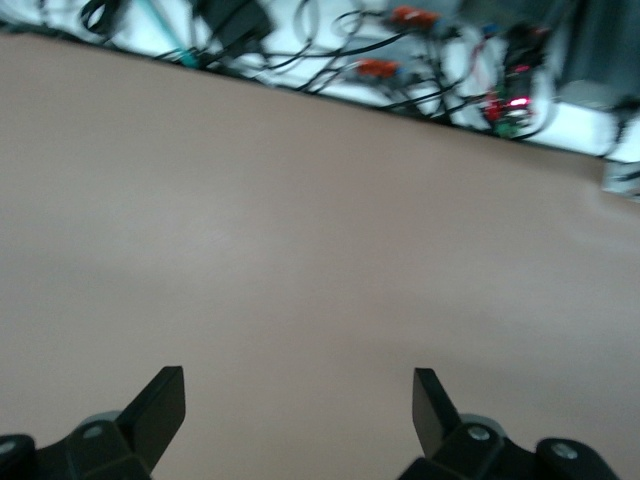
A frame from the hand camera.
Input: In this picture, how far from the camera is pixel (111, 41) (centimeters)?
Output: 55.9 centimeters
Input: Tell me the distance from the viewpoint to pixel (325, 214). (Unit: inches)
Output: 20.9 inches
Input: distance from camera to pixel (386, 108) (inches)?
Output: 21.3 inches
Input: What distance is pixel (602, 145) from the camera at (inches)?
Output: 20.7 inches
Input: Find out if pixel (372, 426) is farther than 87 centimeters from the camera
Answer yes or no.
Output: no
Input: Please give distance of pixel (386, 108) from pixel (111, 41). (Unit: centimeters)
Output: 41.1 centimeters
